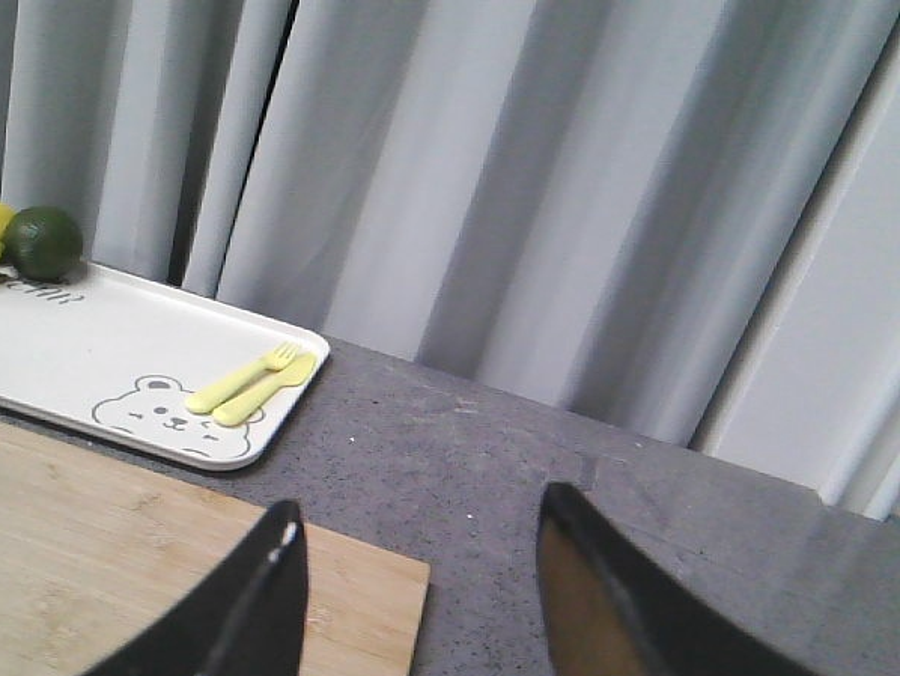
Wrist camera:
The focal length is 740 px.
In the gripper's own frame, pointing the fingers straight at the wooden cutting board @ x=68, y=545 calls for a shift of 18.6 centimetres left and 16.6 centimetres down.
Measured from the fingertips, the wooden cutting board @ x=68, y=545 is 33.9 centimetres away.
